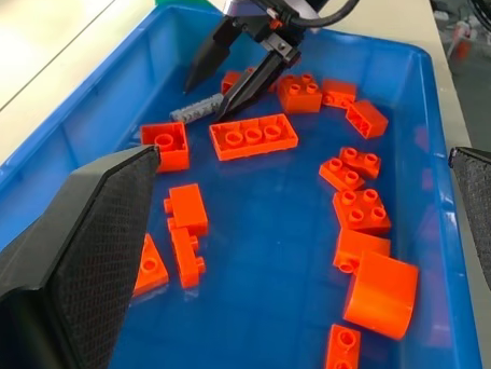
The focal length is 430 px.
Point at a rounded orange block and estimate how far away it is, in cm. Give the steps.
Pixel: (380, 301)
Edge pixels: (370, 329), (395, 260)
Apparent size = sqrt((395 - 370)**2 + (329 - 260)**2) = 73 px
Real size ~ 3.7 cm
Depth = focal length * real size / apparent size = 430 * 3.7 / 73 = 21.8 cm
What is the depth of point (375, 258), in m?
0.23
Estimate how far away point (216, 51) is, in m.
0.34
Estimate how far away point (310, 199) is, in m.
0.28
